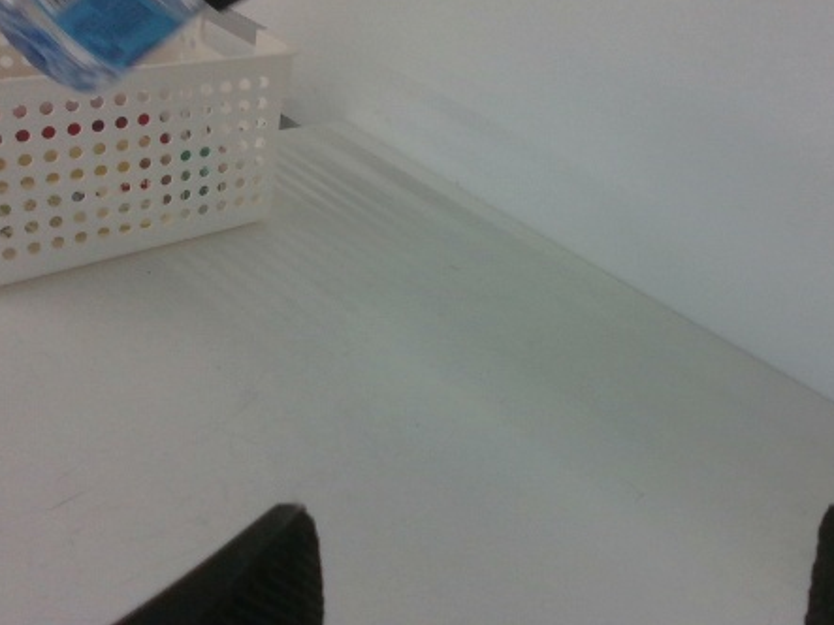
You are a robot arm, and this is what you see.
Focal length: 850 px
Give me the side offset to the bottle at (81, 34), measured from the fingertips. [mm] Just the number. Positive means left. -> 209
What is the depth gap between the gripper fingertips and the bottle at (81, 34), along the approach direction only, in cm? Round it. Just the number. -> 31
